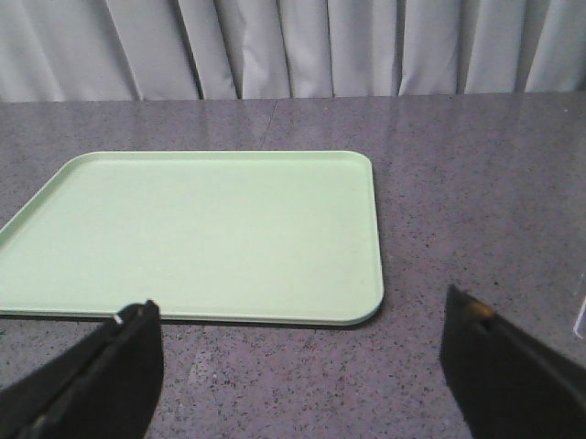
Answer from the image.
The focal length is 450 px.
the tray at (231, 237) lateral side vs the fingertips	left
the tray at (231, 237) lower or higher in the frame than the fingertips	higher
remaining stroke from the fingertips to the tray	301 millimeters
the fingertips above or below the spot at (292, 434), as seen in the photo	above
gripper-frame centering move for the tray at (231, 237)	left by 62 millimeters and down by 108 millimeters
